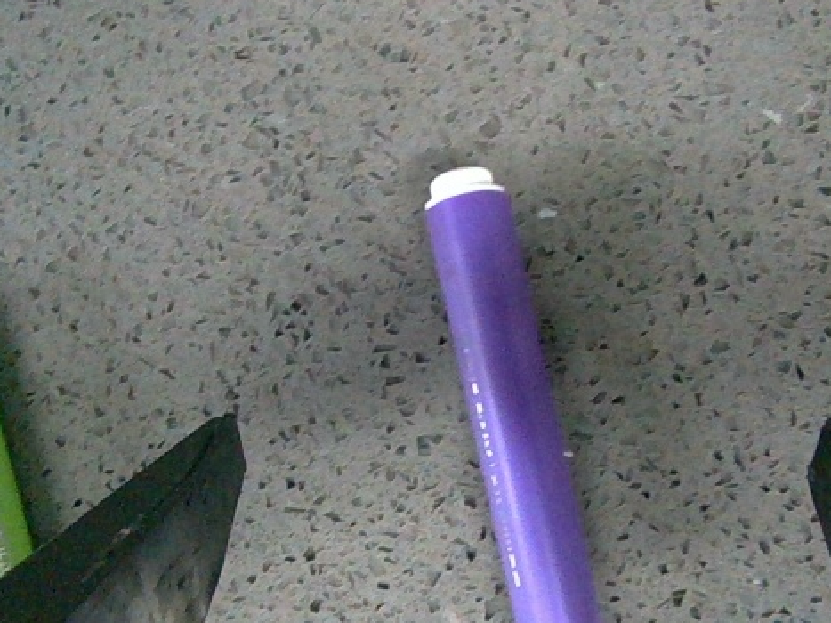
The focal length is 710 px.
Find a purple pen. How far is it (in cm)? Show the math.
Pixel: (493, 321)
Edge pixels: (479, 454), (563, 435)
Size in pixels = √((563 - 479)² + (454 - 435)²) = 86 px
True size ≈ 1.5 cm
Distance from the camera = focal length · true size / size in pixels = 710 · 1.5 / 86 = 12.4 cm
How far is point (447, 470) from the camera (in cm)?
13.5
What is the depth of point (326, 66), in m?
0.14
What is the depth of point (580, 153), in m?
0.14
